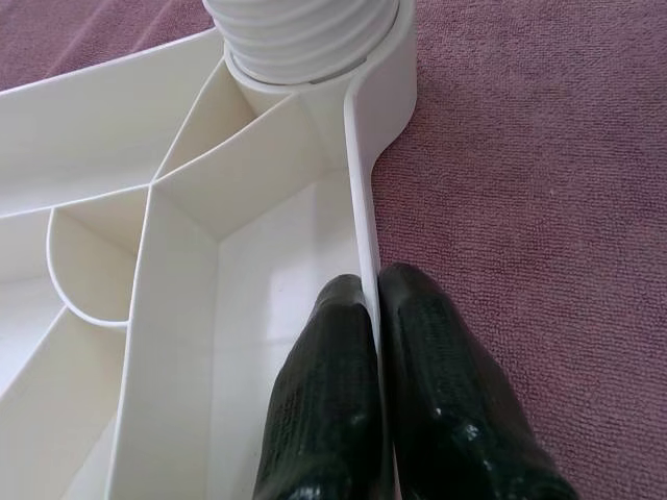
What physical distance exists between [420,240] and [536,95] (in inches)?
2.44

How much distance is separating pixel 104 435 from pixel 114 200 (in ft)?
0.229

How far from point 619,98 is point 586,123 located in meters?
0.013

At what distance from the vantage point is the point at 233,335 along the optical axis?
0.133 metres

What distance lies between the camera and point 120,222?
0.138 m

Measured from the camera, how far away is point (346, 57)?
10.8cm

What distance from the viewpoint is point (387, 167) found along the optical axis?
13.6 centimetres

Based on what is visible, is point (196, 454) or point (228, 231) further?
point (228, 231)

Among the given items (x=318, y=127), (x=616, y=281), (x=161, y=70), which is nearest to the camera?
(x=616, y=281)

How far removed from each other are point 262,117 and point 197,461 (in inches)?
3.82

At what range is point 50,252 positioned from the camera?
0.422ft

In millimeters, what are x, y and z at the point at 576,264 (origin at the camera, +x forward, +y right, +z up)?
(109, 62, -4)

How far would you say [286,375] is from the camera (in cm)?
6.7

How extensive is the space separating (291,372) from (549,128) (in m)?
0.110

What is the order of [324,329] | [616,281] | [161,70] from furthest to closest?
[161,70]
[616,281]
[324,329]

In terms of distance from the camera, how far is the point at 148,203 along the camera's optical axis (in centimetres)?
12.7

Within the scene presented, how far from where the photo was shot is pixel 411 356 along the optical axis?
2.48 inches

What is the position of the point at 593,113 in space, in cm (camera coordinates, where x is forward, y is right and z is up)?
(12.6, 7.7, 4.1)

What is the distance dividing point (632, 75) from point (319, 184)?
103 millimetres

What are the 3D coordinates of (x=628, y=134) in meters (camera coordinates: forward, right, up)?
(0.121, 0.084, 0.033)

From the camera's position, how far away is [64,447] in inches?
4.66

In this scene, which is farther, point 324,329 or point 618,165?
point 618,165
